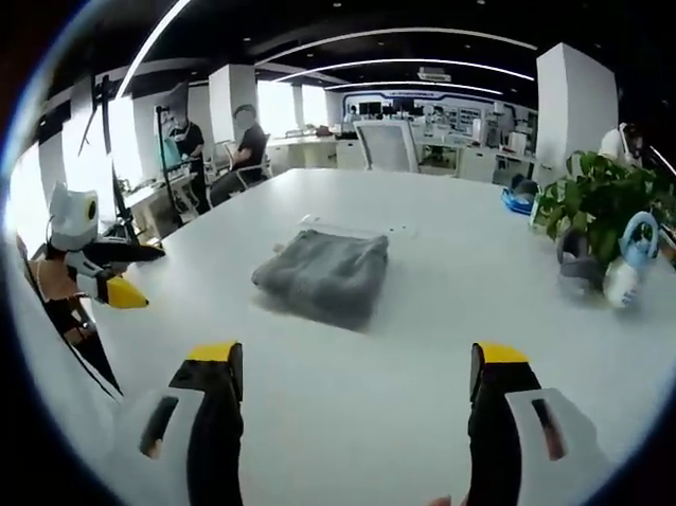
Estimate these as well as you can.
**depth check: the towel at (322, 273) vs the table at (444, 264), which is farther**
the table

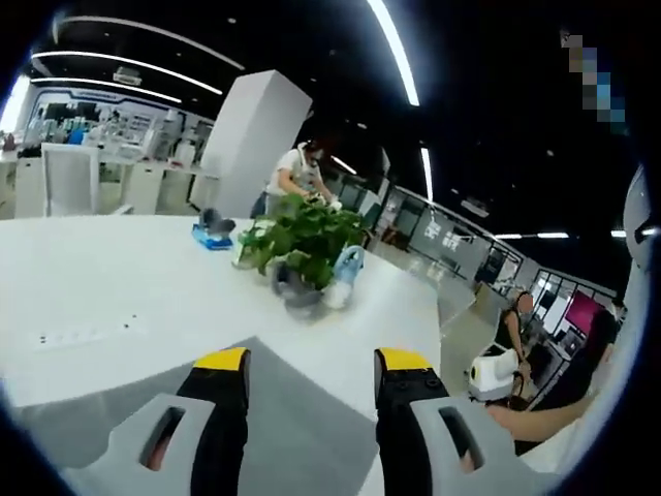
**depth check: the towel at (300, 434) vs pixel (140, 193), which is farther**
pixel (140, 193)

